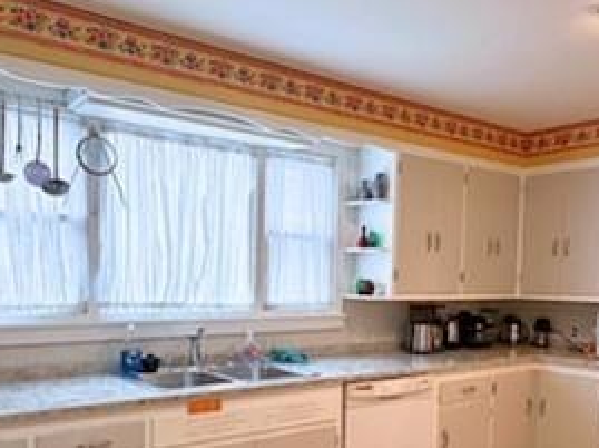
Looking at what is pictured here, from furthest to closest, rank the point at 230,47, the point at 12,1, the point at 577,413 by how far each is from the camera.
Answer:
1. the point at 577,413
2. the point at 230,47
3. the point at 12,1

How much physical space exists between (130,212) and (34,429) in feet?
4.18

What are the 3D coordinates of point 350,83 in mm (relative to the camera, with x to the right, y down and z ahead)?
(285, -768, 3815)

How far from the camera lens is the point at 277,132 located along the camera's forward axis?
3.53m

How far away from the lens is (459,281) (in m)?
4.27

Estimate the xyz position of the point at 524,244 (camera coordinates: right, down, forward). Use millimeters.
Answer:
(1625, 173, 4716)

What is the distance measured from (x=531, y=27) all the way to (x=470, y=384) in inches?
79.7

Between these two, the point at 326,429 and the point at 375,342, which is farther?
the point at 375,342

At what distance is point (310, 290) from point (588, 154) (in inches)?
84.9

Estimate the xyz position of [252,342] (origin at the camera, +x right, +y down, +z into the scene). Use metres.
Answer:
(-0.27, 0.67, 3.52)

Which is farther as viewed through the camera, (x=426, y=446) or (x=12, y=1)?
(x=426, y=446)

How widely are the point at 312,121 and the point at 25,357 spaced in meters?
1.95

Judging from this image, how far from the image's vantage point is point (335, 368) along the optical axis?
3399 millimetres

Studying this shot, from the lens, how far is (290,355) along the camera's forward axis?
356cm

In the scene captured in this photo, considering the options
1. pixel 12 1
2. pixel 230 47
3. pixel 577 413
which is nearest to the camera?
pixel 12 1

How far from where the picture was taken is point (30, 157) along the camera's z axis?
290 cm

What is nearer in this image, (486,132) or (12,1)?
(12,1)

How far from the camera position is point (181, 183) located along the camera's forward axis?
339 cm

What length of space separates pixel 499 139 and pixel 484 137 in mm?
183

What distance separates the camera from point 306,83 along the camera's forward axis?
3.64 m

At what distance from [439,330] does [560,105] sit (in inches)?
62.8

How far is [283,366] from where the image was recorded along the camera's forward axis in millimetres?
3427

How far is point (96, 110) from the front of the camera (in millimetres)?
3007
